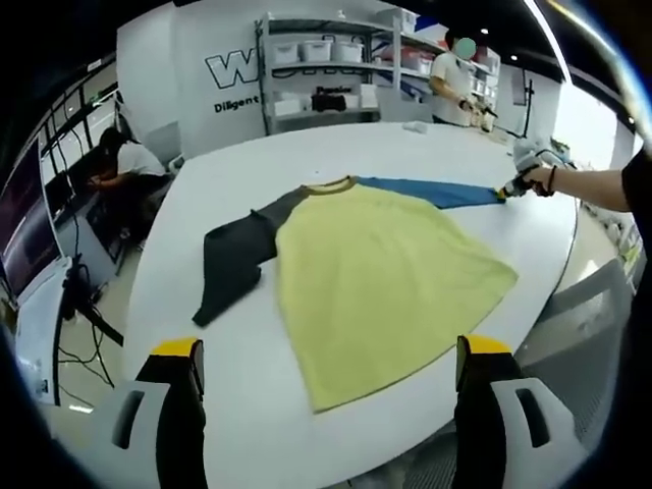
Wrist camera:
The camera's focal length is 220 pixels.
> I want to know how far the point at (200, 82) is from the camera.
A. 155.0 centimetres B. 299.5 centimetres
A.
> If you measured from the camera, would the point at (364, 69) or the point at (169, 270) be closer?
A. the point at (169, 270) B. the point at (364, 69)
A.
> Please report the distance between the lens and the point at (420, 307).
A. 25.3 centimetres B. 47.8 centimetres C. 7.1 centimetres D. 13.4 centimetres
A.
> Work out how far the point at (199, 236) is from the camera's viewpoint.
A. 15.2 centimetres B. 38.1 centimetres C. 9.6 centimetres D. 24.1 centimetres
B.
